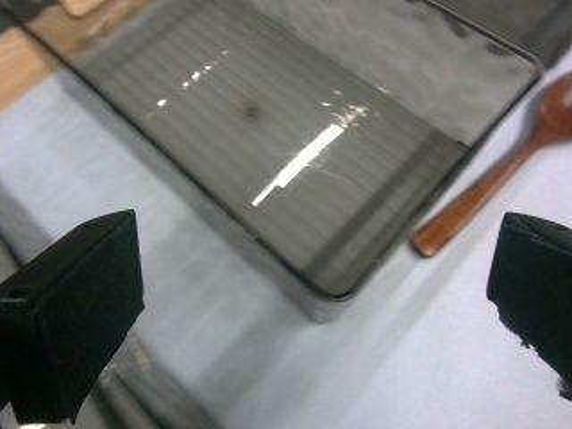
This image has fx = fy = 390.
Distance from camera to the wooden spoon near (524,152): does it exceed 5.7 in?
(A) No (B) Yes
B
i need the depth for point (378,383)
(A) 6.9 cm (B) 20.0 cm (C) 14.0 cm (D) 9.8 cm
B
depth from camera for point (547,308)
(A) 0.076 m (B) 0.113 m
A
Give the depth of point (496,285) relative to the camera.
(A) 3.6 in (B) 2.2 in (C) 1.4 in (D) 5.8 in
A
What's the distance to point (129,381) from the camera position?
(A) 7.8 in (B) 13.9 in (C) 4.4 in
A
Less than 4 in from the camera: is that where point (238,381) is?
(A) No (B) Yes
A
